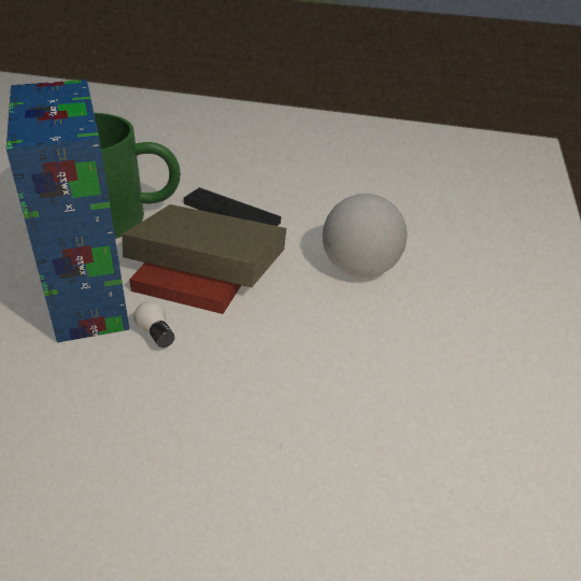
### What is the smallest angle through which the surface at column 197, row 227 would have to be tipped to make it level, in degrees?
Approximately 11 degrees

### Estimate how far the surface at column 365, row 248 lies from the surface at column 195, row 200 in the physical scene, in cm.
Approximately 19.3 centimeters

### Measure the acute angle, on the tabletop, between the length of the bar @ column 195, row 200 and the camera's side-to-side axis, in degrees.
Approximately 32 degrees

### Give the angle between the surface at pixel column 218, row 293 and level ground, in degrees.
Approximately 0 degrees

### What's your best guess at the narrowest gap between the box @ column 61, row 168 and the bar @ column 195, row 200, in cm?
Approximately 9.7 centimeters

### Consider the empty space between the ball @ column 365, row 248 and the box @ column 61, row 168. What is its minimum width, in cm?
Approximately 15.8 centimeters

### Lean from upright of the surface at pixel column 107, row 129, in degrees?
Approximately 0 degrees

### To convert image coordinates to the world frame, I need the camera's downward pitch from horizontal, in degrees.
Approximately 38 degrees

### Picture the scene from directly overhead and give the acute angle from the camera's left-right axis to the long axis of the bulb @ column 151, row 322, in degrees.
Approximately 57 degrees

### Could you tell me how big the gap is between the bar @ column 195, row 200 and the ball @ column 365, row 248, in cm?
Approximately 6.3 centimeters

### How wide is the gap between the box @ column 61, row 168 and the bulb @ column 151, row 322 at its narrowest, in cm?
Approximately 0.4 centimeters

